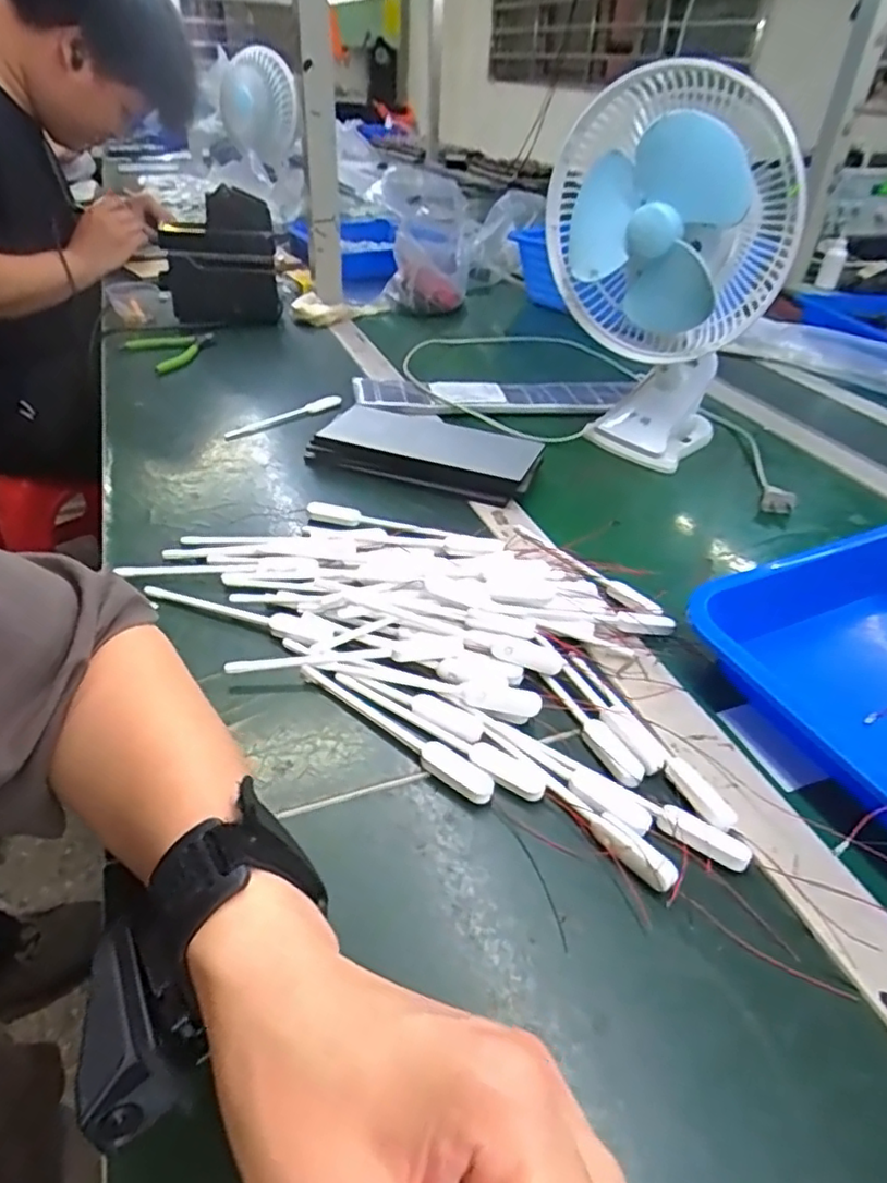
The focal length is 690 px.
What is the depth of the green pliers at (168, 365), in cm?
87.3
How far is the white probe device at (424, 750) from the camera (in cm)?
39.2
